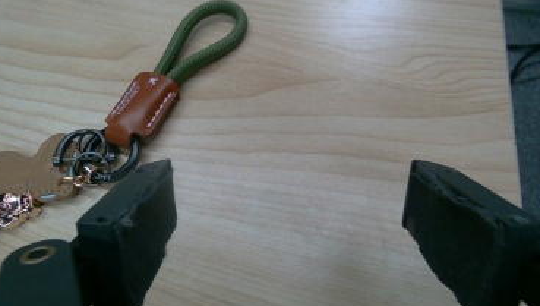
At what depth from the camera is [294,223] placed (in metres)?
0.135

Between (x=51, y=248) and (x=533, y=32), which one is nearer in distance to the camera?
(x=51, y=248)

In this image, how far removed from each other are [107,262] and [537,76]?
1276mm

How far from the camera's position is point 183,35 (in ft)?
0.564

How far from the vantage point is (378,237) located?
0.132m

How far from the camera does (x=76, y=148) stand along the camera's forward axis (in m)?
0.145

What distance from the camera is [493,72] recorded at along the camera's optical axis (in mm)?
170

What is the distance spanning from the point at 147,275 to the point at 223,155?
0.079 meters

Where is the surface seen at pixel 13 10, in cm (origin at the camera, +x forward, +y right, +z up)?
(19.3, -15.7, 8.7)

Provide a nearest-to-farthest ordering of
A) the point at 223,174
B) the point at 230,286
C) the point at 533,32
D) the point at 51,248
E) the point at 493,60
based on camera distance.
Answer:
the point at 51,248 < the point at 230,286 < the point at 223,174 < the point at 493,60 < the point at 533,32

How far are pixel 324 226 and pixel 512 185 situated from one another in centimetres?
8.7

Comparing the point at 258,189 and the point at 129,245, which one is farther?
the point at 258,189

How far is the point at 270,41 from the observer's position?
0.592 ft

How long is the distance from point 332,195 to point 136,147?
91mm

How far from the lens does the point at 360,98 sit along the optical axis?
0.535 ft

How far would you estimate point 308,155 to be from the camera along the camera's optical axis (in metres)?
0.149

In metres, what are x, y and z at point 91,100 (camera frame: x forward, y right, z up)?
(0.163, -0.093, 0.027)
